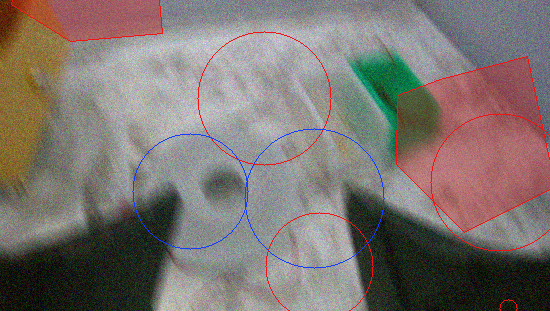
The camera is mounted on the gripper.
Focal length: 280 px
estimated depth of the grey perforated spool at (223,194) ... 42.9 cm
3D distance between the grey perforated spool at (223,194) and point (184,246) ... 12.2 cm
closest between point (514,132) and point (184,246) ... point (184,246)
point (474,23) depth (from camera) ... 71.8 cm
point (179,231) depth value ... 32.6 cm
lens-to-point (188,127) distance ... 47.5 cm
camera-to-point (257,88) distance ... 54.5 cm
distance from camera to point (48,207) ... 37.5 cm
